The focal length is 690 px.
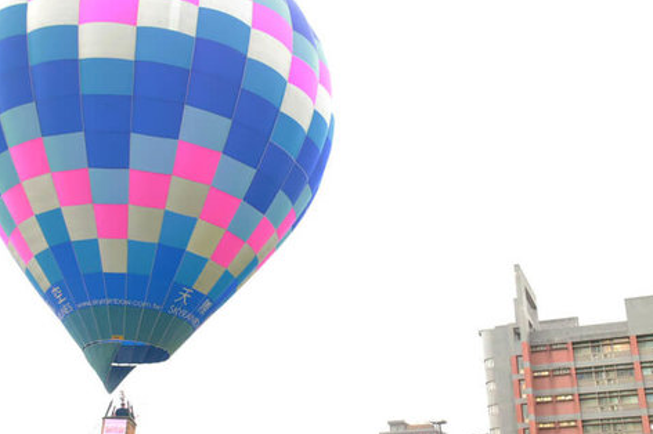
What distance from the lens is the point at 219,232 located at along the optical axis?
18465 millimetres

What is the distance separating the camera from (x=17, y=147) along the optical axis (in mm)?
17823

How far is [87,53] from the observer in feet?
57.9

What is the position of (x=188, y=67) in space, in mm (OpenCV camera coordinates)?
(-3495, -3785, 17974)

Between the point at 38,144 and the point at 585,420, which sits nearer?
the point at 38,144

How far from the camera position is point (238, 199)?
1864 centimetres

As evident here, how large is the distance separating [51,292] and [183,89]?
6325mm

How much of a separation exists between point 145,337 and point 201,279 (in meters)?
2.07

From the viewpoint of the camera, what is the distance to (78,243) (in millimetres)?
17575

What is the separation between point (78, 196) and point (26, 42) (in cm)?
420

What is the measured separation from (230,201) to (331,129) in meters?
5.22

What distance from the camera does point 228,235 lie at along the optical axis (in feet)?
61.4

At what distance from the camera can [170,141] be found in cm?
1761

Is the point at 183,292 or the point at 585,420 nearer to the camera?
the point at 183,292

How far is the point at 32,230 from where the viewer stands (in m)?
18.0

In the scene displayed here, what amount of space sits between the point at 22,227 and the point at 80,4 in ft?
19.3

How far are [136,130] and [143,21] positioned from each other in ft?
9.25

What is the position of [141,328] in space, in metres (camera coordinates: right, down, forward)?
(-4.76, 2.88, 17.77)

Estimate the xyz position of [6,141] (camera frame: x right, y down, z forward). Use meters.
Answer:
(-8.15, -1.89, 17.98)

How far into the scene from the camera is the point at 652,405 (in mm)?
75993

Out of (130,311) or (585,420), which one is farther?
(585,420)
